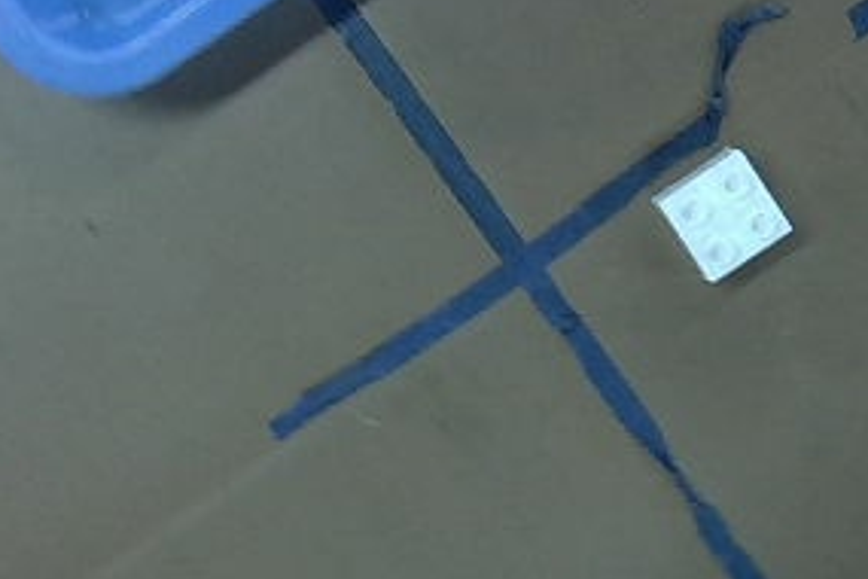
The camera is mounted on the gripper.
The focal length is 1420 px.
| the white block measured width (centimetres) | 3.1 |
